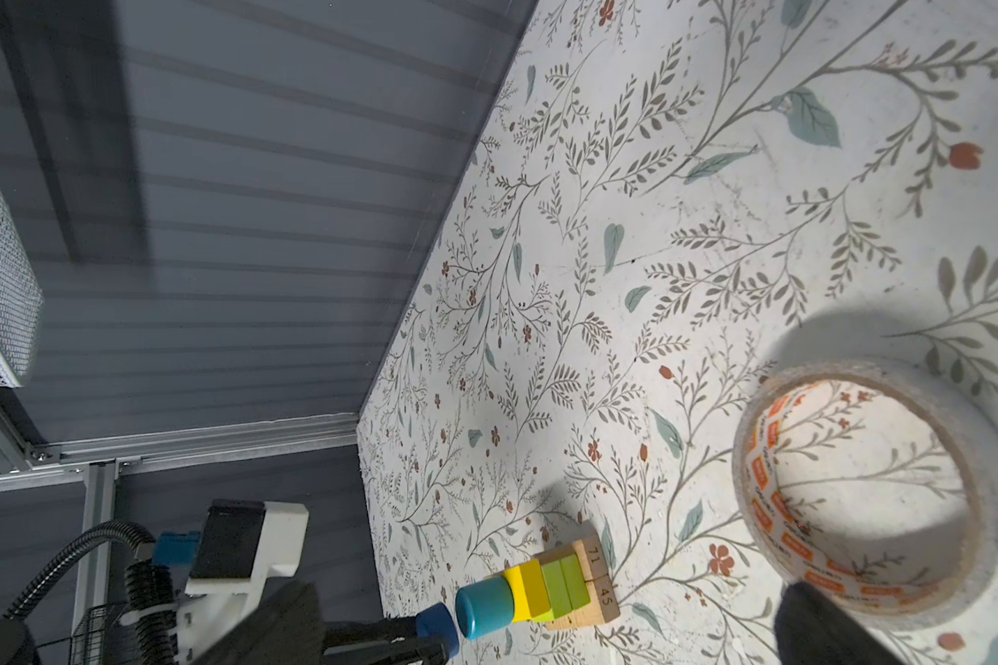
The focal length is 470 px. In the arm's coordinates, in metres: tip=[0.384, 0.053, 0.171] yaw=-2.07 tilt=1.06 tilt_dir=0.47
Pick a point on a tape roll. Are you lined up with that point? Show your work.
Tape roll: pixel (873, 466)
Where the gripper would land, going straight down: (878, 485)
Error right in the image ≈ -0.001 m
Error up in the image ≈ 0.006 m
Image right, in the arm's axes = (cos(yaw), sin(yaw)) = (cos(-2.07), sin(-2.07)) = (-0.479, -0.878)
Image up, in the arm's axes = (-sin(yaw), cos(yaw)) = (0.878, -0.479)
Move = error right × image right + error up × image up = -0.001 × (-0.479, -0.878) + 0.006 × (0.878, -0.479) = (0.006, -0.002) m
Target = tip + move = (0.384, 0.053) + (0.006, -0.002) = (0.390, 0.051) m
Length of the move = √(0.006² + (-0.002)²) = 0.006 m
Lined up (within 0.02 m)? 0.006 < 0.02, so yes
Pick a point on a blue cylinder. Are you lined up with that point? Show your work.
Blue cylinder: pixel (487, 608)
Where the gripper would land, going straight down: (878, 485)
Error right in the image ≈ -0.189 m
Error up in the image ≈ -0.097 m
Image right, in the arm's axes = (cos(yaw), sin(yaw)) = (cos(-2.07), sin(-2.07)) = (-0.479, -0.878)
Image up, in the arm's axes = (-sin(yaw), cos(yaw)) = (0.878, -0.479)
Move = error right × image right + error up × image up = -0.189 × (-0.479, -0.878) + (-0.097) × (0.878, -0.479) = (0.005, 0.212) m
Target = tip + move = (0.384, 0.053) + (0.005, 0.212) = (0.389, 0.265) m
Length of the move = √(0.005² + 0.212²) = 0.212 m
Lined up (within 0.02 m)? 0.212 ≥ 0.02, so no
